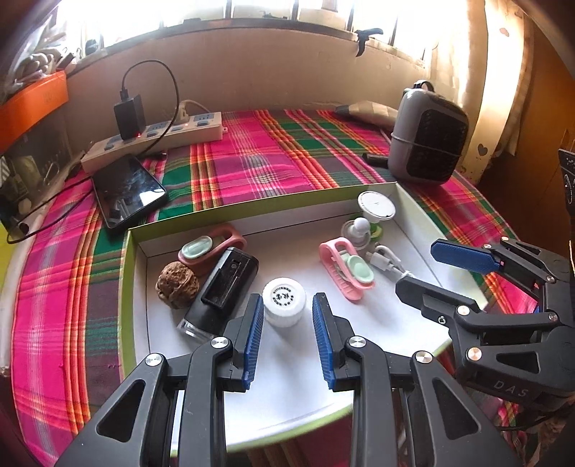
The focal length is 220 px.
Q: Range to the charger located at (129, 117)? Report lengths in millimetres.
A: I'd estimate 234 mm.
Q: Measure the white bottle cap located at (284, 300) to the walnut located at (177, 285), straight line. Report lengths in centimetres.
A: Just about 6.6 cm.
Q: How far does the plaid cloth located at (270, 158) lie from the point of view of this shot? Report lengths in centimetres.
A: Estimated at 26.9 cm.
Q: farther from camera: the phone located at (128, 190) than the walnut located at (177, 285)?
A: Yes.
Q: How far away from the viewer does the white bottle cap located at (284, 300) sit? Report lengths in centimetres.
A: 13.0 cm.
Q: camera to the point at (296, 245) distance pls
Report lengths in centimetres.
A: Maybe 18.1 cm.
